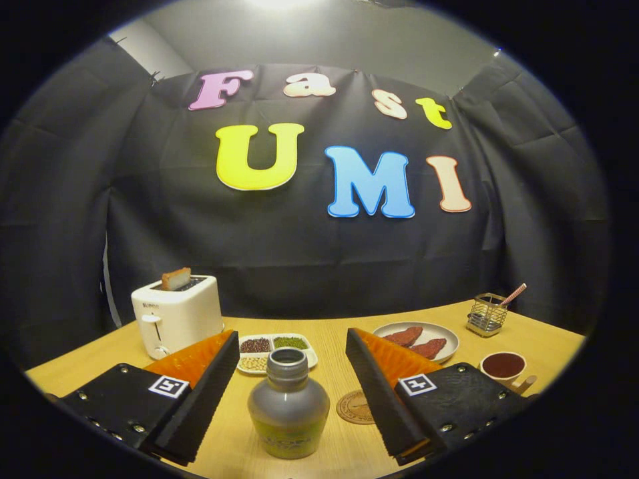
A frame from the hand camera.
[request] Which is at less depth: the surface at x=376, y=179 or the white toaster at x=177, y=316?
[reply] white toaster at x=177, y=316
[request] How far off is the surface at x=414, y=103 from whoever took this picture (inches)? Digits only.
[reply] 33.6
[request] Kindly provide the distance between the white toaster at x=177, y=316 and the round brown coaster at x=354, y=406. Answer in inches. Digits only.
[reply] 11.8
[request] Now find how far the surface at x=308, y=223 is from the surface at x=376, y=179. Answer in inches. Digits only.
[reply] 12.0
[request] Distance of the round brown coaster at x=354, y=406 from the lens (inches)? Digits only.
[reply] 7.2
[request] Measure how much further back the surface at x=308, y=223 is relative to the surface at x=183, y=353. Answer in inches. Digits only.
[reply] 22.6
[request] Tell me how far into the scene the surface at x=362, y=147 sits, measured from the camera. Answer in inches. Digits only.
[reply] 28.8
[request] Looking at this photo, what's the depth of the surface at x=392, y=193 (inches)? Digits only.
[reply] 28.5
